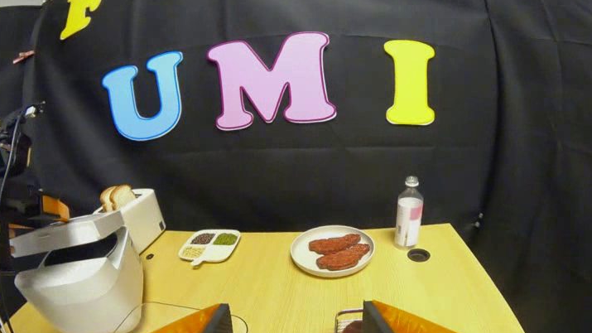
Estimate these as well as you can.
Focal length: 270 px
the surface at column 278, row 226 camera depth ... 33.5 inches
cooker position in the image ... column 81, row 291
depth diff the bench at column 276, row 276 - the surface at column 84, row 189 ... -10.7 inches
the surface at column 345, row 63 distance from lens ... 28.4 inches
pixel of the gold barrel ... no gold barrel visible
